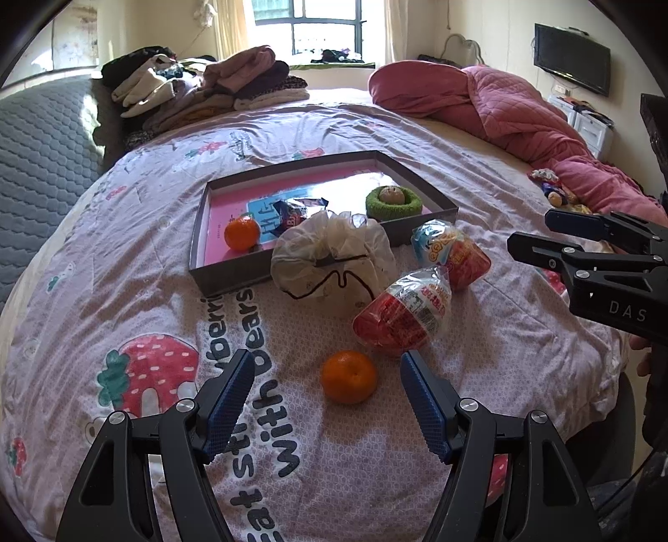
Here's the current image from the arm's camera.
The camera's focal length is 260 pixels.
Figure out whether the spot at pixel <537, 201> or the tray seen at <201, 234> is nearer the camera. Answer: tray seen at <201, 234>
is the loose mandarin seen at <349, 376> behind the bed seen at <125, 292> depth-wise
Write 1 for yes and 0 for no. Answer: 0
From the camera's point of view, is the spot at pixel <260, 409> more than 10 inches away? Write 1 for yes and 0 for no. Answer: 0
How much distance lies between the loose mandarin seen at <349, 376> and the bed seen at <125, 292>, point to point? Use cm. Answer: 27.4
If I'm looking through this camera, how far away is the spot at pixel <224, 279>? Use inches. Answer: 9.1
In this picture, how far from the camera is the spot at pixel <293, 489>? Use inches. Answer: 5.0
